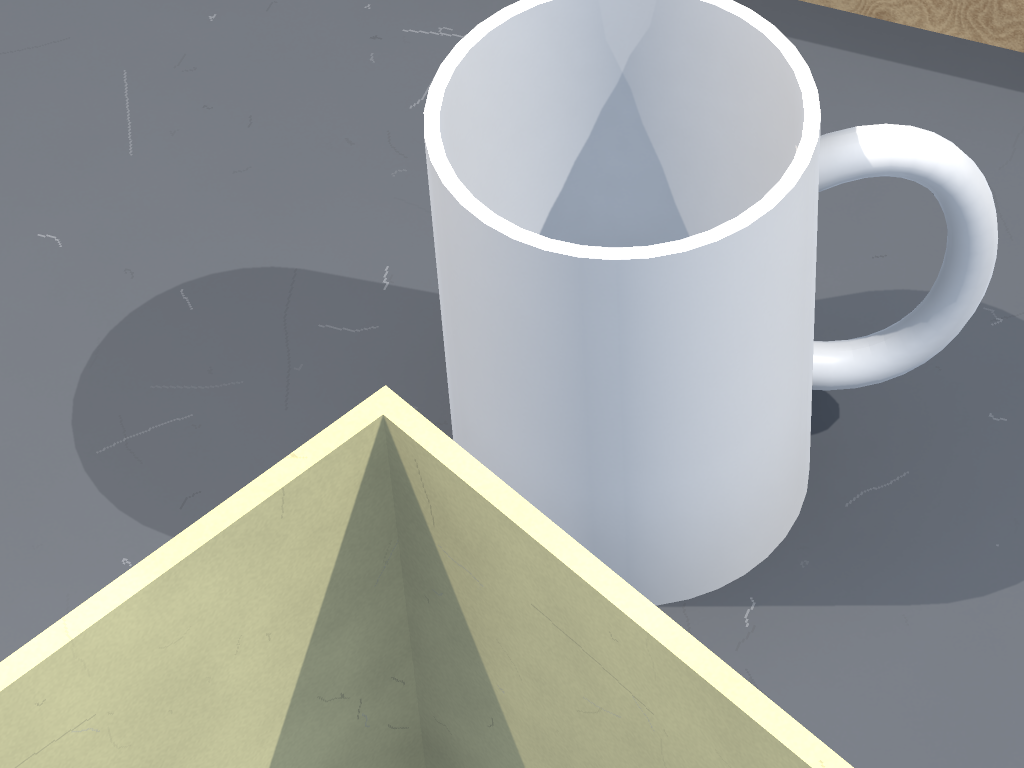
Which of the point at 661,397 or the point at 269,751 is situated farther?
the point at 661,397

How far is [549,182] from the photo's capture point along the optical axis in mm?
672

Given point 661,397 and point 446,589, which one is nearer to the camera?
point 446,589

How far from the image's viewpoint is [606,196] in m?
0.680

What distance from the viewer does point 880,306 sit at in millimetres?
719

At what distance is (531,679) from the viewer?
56.4 cm

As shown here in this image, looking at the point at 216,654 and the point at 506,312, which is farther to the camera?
the point at 506,312

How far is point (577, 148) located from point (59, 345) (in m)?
0.130

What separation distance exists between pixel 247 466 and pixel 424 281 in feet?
0.205

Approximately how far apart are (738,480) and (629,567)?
29 millimetres

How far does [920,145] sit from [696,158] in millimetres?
56

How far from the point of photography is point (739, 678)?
1.676ft

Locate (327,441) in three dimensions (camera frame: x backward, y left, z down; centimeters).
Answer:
(-54.5, 3.0, 0.9)

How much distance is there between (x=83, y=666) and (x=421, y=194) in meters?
0.240

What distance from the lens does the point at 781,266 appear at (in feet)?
2.011

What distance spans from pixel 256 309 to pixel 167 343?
2.1 centimetres

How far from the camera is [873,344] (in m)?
0.672

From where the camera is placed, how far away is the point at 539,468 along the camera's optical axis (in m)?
0.644

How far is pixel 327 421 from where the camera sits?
0.705 m

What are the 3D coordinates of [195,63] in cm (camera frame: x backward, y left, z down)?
(-77.8, 7.4, -7.5)

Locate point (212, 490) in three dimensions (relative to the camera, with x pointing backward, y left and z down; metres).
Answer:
(-0.694, 0.062, 0.022)
